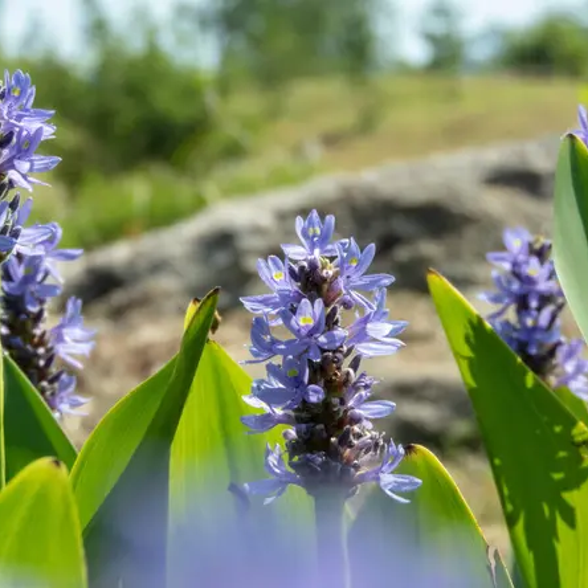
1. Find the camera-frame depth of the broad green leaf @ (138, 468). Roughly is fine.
45 centimetres, roughly.
